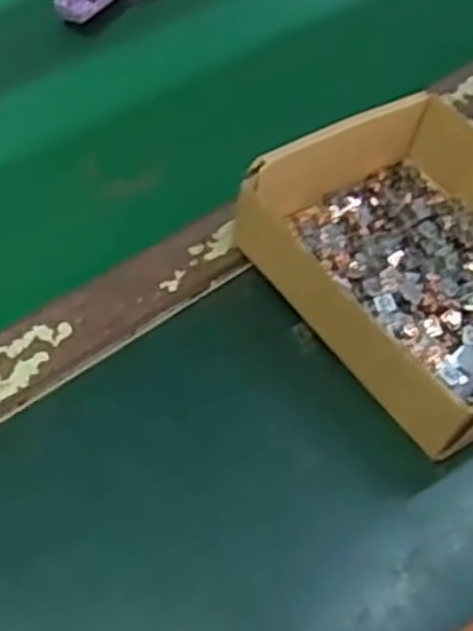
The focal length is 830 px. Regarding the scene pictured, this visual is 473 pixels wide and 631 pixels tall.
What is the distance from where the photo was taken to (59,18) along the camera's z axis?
567 millimetres

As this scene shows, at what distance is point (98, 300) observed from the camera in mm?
420

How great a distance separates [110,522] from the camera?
0.353m

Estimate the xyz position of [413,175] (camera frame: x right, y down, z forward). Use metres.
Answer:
(0.103, -0.081, 0.499)

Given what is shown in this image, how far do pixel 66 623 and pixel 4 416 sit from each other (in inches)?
3.92

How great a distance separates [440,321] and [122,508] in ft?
0.611

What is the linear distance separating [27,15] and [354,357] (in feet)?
1.144

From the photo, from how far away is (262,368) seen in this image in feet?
1.357

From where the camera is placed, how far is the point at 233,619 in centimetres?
34.4

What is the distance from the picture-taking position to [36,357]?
1.285 ft

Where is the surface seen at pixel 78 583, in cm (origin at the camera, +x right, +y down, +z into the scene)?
(-6.5, 11.1, 33.3)

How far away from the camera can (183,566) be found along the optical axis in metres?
0.351

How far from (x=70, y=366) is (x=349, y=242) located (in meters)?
0.170

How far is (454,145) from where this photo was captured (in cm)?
47.8

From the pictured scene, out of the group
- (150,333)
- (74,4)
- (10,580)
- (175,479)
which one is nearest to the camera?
(10,580)

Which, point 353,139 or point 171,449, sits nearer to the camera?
point 171,449

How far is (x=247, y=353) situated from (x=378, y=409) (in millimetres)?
70

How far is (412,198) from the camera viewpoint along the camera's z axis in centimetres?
48.6

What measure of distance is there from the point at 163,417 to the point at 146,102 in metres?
0.233

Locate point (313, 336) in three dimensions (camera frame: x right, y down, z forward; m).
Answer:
(0.038, 0.011, 0.425)

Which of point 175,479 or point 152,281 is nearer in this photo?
point 175,479

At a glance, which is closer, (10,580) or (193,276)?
(10,580)

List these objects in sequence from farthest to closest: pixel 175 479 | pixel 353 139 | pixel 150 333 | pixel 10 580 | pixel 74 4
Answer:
pixel 74 4, pixel 353 139, pixel 150 333, pixel 175 479, pixel 10 580
